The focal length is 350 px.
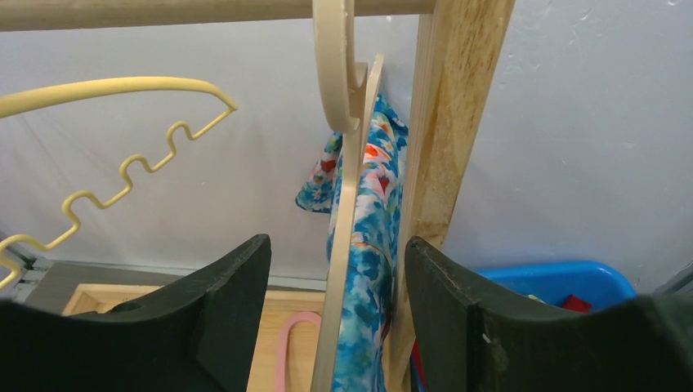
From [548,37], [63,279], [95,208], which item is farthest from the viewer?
[63,279]

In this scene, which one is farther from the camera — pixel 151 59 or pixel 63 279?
pixel 63 279

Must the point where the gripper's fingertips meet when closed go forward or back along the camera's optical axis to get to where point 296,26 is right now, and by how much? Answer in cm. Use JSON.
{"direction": "forward", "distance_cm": 16.9}

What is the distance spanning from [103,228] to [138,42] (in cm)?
40.3

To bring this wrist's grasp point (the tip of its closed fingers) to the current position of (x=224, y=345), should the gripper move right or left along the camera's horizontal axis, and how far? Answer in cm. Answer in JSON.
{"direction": "left", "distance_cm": 2.7}

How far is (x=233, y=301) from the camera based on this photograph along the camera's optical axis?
0.313ft

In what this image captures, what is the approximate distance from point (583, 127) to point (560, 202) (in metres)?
0.12

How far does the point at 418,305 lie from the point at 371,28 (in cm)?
26.9

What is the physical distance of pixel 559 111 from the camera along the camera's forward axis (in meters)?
0.35

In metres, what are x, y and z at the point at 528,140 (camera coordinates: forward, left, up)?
(0.376, -0.199, 0.065)

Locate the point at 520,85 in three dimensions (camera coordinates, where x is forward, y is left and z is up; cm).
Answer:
(33.2, -16.9, 10.9)

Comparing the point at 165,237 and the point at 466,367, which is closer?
the point at 466,367

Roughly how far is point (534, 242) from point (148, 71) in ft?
1.75

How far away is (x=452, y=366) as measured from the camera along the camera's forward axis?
0.272ft

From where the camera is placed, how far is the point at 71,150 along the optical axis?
0.47m

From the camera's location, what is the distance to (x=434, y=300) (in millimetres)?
98

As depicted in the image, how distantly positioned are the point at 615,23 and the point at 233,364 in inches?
14.39

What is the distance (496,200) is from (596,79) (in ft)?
0.58

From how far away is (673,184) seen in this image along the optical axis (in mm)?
399

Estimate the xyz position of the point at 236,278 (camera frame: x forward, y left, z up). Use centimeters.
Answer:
(9.9, 3.0, -2.2)

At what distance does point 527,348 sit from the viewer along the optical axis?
5.0 centimetres

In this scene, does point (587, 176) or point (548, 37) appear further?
point (587, 176)

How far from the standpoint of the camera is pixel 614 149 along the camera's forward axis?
14.67 inches

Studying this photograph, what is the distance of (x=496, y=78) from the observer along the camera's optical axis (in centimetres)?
33.1

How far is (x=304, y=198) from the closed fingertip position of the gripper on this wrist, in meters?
0.32

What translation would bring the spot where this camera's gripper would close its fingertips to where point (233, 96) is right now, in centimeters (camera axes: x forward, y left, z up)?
(23.3, 11.5, 13.0)

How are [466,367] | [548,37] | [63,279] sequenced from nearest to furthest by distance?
[466,367]
[548,37]
[63,279]
